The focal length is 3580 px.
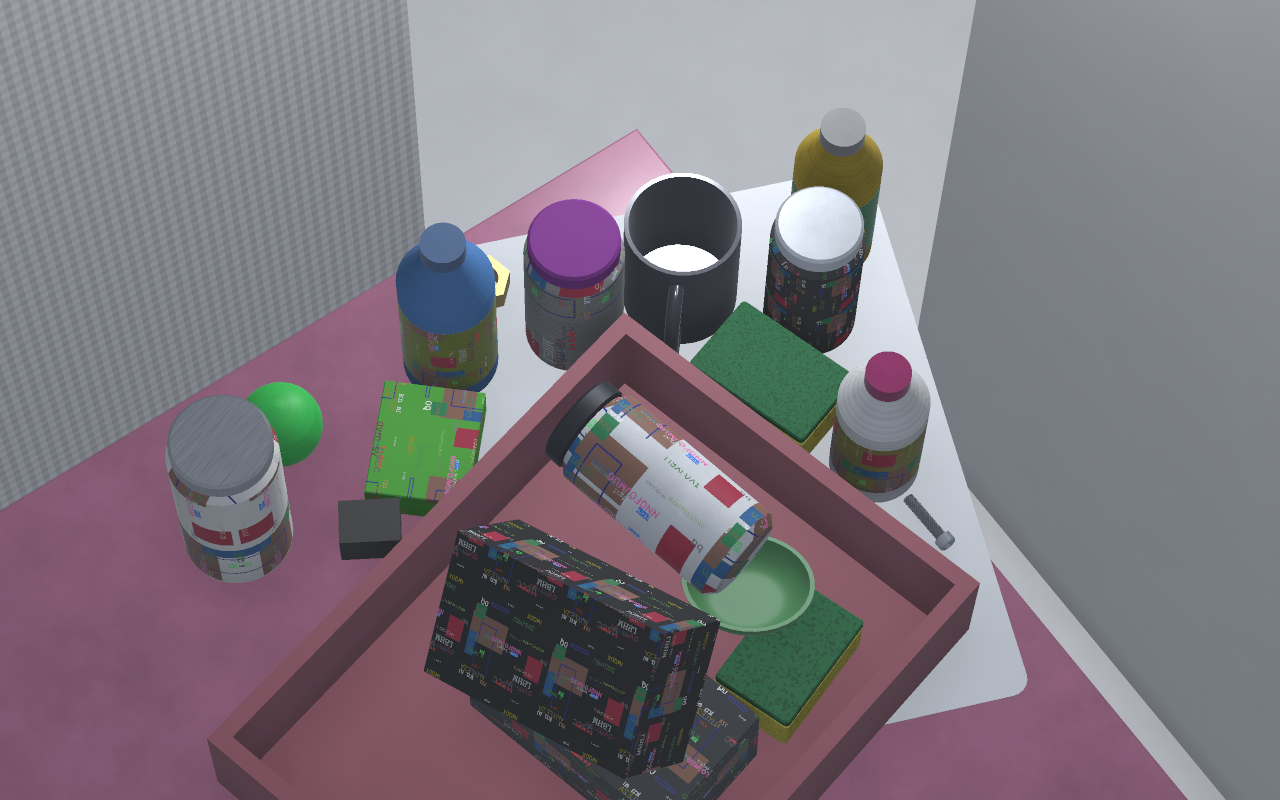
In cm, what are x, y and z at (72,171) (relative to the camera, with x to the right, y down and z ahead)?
(-43.9, -17.7, 276.8)

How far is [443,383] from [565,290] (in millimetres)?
122

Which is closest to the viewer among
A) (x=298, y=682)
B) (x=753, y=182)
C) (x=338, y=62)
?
(x=298, y=682)

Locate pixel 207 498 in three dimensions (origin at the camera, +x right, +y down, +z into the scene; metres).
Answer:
(-0.272, 0.062, 2.250)

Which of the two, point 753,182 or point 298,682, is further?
point 753,182

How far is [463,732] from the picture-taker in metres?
2.315

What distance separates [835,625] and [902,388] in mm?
161

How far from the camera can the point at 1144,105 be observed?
8.502 ft

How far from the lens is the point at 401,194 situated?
313.0 cm

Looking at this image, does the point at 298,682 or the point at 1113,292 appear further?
the point at 1113,292

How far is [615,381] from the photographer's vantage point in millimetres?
2412

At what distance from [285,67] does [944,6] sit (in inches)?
36.95

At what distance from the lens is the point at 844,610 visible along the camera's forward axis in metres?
2.317

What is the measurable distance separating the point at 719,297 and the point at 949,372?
831 millimetres

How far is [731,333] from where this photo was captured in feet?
7.901

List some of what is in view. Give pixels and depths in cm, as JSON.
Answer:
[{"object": "sponge", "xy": [791, 665], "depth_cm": 229.9}, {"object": "block", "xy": [368, 527], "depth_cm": 235.4}]

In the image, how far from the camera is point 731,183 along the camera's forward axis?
136.61 inches

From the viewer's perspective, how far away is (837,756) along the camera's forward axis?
2.264 meters
